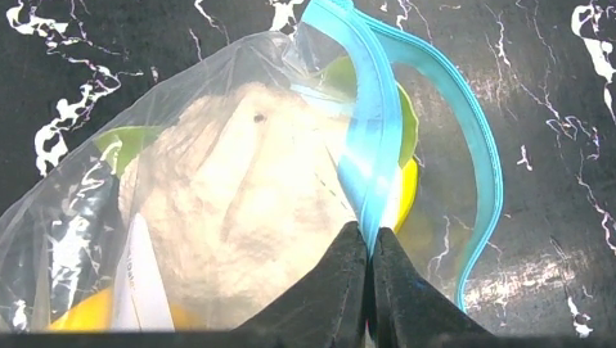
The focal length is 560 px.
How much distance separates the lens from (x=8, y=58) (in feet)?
1.038

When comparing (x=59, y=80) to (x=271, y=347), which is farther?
(x=59, y=80)

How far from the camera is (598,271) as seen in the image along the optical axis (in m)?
0.315

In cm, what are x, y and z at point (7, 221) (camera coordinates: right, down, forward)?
(-15.6, 2.5, 31.0)

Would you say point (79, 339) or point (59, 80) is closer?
point (79, 339)

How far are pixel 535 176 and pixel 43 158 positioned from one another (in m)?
0.276

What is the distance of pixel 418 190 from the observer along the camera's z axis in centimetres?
31.8

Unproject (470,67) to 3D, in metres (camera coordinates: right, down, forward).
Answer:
(0.098, -0.064, 0.324)

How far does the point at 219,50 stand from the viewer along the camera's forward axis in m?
0.320

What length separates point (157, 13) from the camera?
32.1 centimetres

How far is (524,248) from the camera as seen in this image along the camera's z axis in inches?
12.41

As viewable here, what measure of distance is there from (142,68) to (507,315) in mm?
249

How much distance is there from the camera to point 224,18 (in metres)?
0.322

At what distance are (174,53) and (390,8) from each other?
0.415 feet

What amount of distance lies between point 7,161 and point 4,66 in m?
0.051

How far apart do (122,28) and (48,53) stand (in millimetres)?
41

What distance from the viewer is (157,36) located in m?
0.320

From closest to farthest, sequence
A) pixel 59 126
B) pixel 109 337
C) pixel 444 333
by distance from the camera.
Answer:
pixel 109 337
pixel 444 333
pixel 59 126

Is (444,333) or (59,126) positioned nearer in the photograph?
(444,333)

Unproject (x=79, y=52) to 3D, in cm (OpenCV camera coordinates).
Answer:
(-12.3, -6.7, 31.8)

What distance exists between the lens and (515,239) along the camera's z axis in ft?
1.035

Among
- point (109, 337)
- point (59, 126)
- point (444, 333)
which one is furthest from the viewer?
point (59, 126)

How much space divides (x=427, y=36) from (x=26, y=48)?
222 millimetres
